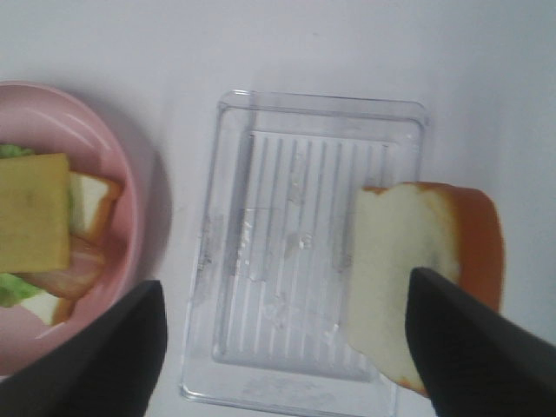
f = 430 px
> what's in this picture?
a gripper's dark fingertips are near a thick piece of bread on the edge of a clear plastic tray, with a pink bowl of sandwich-like food off to the left.
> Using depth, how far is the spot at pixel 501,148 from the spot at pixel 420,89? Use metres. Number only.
0.070
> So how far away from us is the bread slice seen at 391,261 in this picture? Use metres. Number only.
0.234
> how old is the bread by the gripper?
i can't tell how old it is from a photo.
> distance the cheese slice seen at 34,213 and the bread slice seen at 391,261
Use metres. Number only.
0.239
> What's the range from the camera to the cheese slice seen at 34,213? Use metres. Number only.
0.302
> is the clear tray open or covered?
it's open, with no lid on it.
